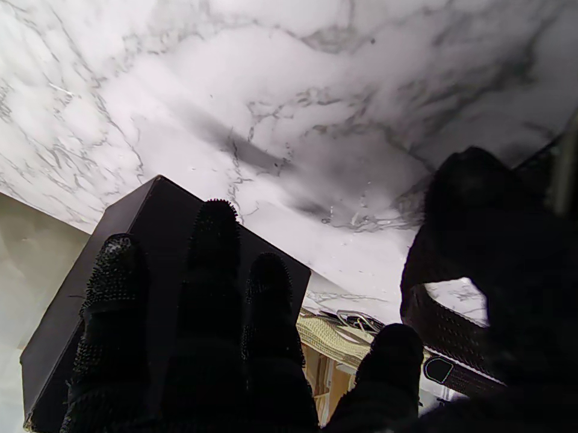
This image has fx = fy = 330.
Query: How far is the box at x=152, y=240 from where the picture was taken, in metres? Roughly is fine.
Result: 0.19 metres
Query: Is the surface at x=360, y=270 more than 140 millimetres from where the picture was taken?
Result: Yes
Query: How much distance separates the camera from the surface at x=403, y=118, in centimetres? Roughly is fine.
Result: 11 centimetres
